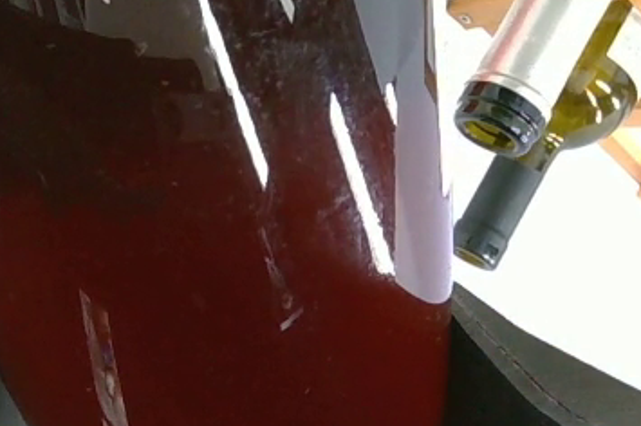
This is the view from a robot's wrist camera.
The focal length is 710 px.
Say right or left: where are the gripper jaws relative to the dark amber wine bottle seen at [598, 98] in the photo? Left
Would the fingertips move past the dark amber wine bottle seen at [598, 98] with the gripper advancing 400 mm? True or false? True
